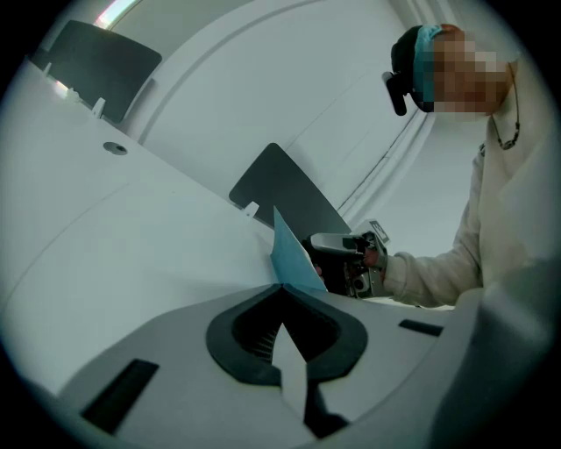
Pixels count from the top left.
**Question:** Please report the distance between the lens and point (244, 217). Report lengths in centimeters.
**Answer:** It's 45.3 cm away.

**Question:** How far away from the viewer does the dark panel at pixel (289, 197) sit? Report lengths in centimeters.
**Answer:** It's 49.9 cm away.

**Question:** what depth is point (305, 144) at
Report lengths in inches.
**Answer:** Roughly 20.7 in from the viewpoint.

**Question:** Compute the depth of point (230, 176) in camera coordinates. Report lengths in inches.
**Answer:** The camera is 19.3 in from point (230, 176).

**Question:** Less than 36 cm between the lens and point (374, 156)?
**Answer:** Nope

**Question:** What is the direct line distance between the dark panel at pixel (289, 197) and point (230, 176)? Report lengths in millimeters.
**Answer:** Around 250 mm.

